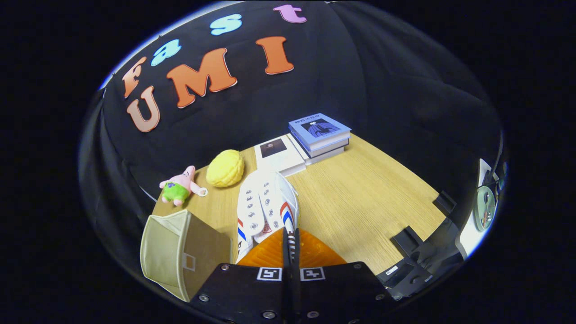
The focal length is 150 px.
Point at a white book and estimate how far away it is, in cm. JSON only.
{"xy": [279, 158], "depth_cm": 52.6}
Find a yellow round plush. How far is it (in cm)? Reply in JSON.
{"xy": [225, 172], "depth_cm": 47.0}
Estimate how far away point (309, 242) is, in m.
0.111
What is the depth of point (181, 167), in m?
0.763
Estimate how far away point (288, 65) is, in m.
0.591
